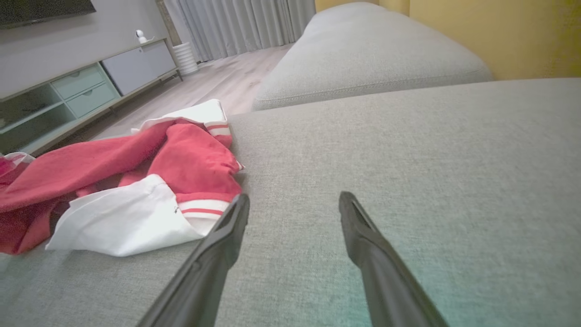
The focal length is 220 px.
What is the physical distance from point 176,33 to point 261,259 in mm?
3722

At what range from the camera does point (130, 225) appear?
175 mm

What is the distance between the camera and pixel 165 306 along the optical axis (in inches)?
2.26

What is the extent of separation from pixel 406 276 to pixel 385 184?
0.12 m

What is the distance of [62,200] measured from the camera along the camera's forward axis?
216mm

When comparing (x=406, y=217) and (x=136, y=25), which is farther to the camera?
(x=136, y=25)

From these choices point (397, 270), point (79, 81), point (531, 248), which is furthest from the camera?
point (79, 81)

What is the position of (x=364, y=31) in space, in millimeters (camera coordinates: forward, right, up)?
(749, 250, 511)

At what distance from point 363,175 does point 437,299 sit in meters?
0.10

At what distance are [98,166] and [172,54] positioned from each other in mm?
3102

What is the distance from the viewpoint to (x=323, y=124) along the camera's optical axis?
0.27 m

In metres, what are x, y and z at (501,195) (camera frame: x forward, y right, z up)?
(0.146, 0.142, -0.009)

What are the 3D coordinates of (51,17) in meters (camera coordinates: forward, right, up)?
(1.623, -1.898, 1.303)

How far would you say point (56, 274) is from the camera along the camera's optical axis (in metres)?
0.18

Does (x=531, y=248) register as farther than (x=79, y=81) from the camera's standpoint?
No

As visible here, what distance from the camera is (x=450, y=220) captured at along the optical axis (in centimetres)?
14.0

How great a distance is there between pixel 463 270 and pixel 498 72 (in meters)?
0.59

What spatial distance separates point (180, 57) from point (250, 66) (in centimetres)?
105.4

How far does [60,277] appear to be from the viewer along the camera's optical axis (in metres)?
0.18

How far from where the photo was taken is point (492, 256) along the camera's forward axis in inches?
4.72

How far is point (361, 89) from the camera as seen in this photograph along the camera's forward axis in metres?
0.49

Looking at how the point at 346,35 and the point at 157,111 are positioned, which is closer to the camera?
the point at 346,35

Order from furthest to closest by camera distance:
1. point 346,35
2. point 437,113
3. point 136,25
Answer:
point 136,25
point 346,35
point 437,113
